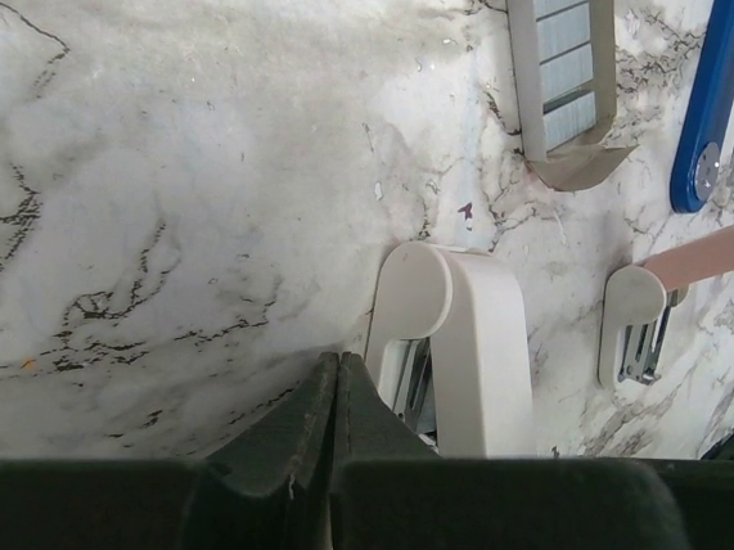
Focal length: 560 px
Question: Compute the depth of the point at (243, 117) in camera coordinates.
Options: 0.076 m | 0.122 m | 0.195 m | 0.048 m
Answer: 0.122 m

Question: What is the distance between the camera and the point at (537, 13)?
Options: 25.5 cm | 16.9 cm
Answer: 16.9 cm

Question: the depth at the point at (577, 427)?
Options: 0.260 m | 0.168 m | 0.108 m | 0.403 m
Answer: 0.260 m

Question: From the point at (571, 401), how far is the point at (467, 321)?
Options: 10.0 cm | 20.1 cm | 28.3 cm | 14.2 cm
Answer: 14.2 cm

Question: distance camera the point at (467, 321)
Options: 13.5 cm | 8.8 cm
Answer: 13.5 cm

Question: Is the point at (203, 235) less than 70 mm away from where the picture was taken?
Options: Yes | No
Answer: No

